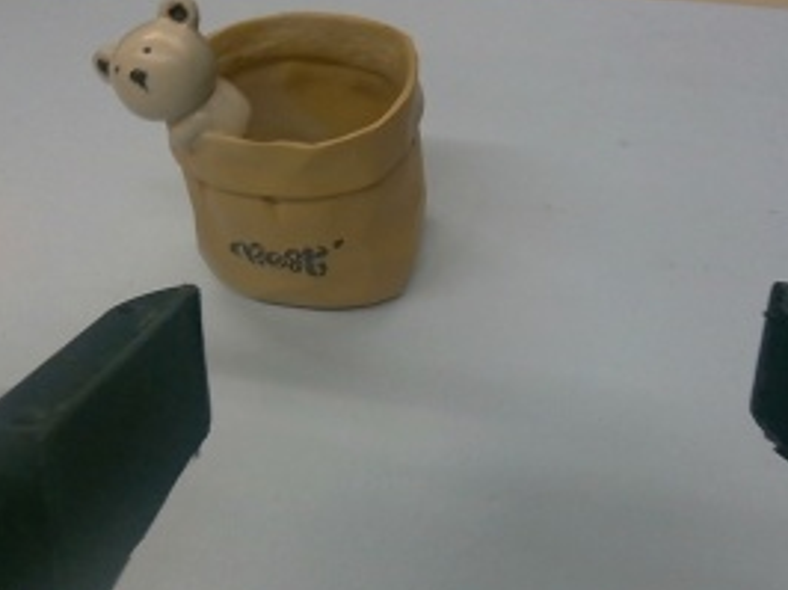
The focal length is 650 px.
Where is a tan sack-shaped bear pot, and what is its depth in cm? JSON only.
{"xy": [303, 164], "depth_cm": 17.6}
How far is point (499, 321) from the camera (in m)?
0.223
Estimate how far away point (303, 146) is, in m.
0.173
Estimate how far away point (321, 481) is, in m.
0.191
